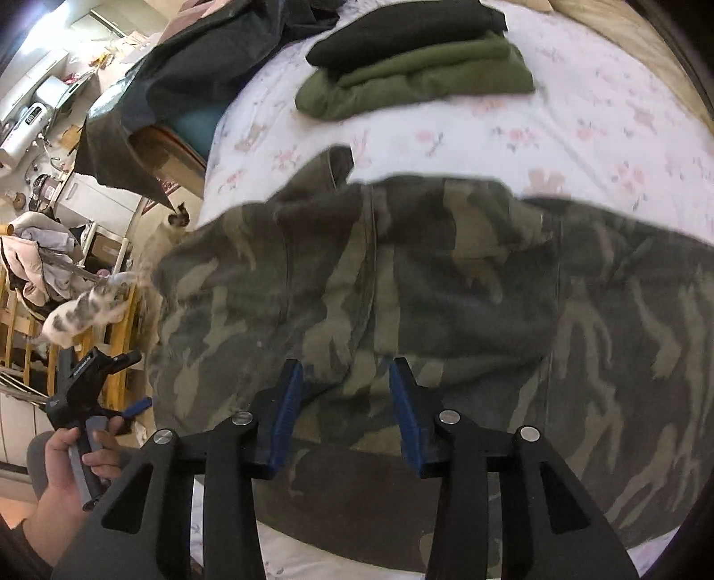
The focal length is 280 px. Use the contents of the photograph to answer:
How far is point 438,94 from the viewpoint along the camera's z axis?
251mm

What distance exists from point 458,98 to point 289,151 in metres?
0.23

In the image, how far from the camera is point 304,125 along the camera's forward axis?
326 mm

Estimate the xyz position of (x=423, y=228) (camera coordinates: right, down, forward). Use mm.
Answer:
(52, -46, 176)

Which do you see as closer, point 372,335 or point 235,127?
point 372,335

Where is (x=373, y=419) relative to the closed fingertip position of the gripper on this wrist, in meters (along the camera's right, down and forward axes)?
(0.016, 0.045, 0.037)

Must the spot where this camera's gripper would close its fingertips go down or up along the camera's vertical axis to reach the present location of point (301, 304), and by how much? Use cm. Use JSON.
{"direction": "up", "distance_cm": 2.9}

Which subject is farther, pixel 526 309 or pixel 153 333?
pixel 153 333

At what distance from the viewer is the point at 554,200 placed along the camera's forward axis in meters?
0.16

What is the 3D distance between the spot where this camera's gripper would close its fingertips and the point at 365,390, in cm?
5.7

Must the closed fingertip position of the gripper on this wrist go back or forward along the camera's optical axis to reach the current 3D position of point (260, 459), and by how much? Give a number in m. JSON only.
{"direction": "back", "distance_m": 0.066}

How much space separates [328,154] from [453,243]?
11.6cm

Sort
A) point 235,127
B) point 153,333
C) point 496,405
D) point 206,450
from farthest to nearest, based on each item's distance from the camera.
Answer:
point 153,333
point 235,127
point 496,405
point 206,450

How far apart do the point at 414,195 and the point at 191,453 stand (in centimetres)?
18.2

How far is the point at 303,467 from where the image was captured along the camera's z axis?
0.17 m

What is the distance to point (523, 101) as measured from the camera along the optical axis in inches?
8.11

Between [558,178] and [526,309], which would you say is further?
[558,178]

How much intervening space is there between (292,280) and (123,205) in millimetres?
2517

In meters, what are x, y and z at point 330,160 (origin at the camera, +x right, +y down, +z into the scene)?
(-0.013, -0.104, 0.193)

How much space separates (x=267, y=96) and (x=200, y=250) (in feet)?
1.09

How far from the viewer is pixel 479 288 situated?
0.16 metres

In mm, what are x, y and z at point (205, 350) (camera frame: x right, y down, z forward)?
(-128, 50, 220)

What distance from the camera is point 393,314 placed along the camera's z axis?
182mm

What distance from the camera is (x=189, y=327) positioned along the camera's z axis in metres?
0.23

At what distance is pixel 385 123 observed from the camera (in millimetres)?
273

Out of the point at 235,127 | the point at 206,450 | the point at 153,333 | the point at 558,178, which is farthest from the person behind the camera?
the point at 153,333

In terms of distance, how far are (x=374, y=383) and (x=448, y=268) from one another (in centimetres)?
9.3
